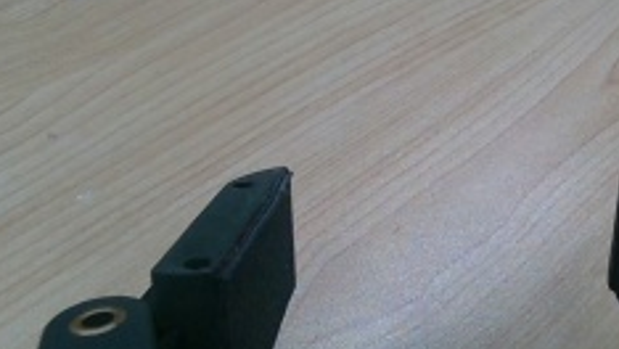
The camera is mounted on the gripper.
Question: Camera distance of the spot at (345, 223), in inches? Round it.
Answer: That's 6 in.

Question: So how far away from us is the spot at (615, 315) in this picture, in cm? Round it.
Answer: About 13 cm.

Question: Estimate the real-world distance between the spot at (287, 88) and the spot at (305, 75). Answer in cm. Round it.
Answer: The distance is about 1 cm.

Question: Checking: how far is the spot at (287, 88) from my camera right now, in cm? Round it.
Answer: Approximately 20 cm.

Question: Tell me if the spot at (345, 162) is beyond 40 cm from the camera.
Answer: no

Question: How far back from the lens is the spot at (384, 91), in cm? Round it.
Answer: I'd estimate 20 cm.

